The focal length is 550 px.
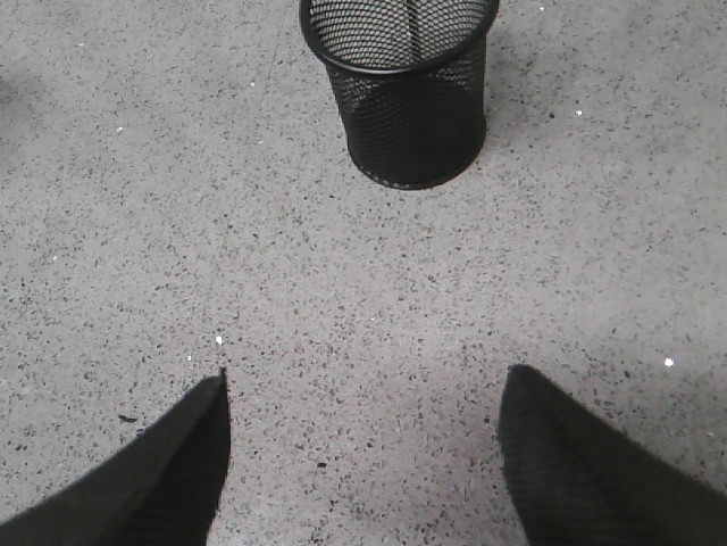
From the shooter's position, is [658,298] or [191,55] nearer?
[658,298]

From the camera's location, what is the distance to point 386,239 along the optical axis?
304 millimetres

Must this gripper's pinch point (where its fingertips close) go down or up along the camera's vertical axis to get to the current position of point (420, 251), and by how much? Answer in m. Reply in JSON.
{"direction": "up", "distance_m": 0.037}

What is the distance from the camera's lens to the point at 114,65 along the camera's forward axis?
1.303ft

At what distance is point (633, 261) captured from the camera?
27.6 centimetres

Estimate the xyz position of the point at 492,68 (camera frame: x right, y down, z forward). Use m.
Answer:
(0.076, -0.117, 0.342)

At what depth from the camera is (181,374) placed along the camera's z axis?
0.290 meters

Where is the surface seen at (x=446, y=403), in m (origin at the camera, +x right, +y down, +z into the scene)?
(0.037, 0.067, 0.262)

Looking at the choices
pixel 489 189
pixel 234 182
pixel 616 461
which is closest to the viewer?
pixel 616 461

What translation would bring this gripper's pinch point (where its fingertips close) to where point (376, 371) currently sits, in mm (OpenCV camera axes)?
(4, 22, 157)

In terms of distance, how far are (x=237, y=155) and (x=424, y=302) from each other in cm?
15.2

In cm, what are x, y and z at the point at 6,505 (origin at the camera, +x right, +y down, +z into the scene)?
(-17.8, 12.0, 27.5)

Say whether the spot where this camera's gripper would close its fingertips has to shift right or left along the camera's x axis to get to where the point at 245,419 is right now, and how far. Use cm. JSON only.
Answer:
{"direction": "left", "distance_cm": 6.1}

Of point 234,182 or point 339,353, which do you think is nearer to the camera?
point 339,353

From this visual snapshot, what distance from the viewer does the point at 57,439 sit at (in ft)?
0.936

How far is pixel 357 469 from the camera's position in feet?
0.841

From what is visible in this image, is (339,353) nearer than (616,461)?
No

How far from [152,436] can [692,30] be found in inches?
14.48

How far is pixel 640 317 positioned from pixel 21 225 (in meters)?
0.357

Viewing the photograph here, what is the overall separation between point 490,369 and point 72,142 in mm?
305

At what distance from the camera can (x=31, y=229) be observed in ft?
1.136

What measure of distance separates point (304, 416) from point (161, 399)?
3.01 inches

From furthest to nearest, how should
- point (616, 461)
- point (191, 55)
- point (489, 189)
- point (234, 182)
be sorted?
point (191, 55) → point (234, 182) → point (489, 189) → point (616, 461)

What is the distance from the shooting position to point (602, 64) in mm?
330

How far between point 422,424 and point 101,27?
0.369 m

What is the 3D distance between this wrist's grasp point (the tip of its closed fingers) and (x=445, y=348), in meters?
0.161

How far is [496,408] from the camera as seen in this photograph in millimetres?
257
